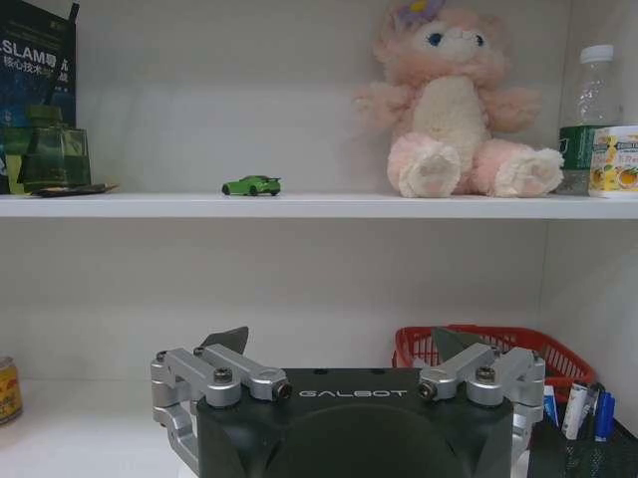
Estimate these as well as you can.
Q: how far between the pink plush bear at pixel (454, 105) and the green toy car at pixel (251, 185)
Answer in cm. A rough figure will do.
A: Somewhere around 28 cm.
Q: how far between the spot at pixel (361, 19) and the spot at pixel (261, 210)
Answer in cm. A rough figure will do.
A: Somewhere around 38 cm.
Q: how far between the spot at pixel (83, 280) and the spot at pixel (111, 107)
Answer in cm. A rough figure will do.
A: Somewhere around 30 cm.
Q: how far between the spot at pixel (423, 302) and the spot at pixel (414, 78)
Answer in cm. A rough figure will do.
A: Somewhere around 36 cm.
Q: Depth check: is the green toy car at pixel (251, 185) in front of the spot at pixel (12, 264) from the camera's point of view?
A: Yes
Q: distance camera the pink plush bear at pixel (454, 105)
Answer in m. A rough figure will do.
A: It's 0.50 m away.
